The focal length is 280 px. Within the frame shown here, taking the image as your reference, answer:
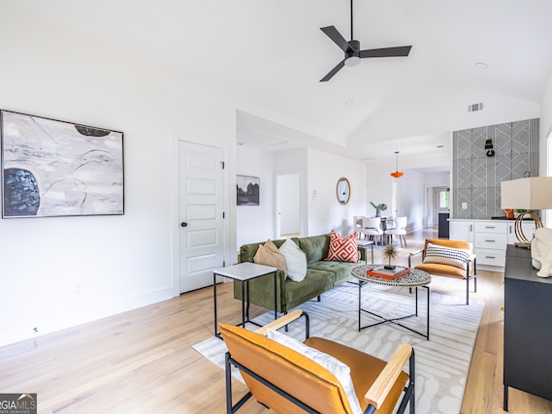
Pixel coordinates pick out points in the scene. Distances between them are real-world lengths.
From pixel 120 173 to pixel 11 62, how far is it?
126 centimetres

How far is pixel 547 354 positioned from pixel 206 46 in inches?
161

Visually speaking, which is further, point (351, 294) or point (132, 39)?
point (351, 294)

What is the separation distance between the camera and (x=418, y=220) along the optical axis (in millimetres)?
11749

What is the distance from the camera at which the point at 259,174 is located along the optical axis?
293 inches

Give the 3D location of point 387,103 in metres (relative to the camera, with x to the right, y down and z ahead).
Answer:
(2.48, -2.30, 6.07)

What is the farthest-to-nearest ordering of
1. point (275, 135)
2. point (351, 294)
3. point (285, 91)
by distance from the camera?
point (275, 135), point (285, 91), point (351, 294)

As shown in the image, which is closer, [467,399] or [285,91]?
[467,399]

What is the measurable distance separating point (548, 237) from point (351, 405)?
162 centimetres

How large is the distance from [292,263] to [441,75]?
15.6ft

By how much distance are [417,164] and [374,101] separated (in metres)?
3.72

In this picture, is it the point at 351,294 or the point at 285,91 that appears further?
the point at 285,91

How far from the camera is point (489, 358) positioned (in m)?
2.17

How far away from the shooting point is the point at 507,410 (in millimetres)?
1617

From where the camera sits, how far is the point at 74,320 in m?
2.90

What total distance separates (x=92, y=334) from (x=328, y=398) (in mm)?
2715

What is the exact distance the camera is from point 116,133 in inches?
125

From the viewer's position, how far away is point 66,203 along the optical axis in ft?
9.30

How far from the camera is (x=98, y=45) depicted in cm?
304

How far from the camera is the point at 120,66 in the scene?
10.5ft

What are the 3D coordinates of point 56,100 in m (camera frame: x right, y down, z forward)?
(-2.14, -1.04, 2.79)

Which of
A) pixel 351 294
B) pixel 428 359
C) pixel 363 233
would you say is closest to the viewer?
pixel 428 359

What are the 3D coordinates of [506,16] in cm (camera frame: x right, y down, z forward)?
(226, -186, 264)
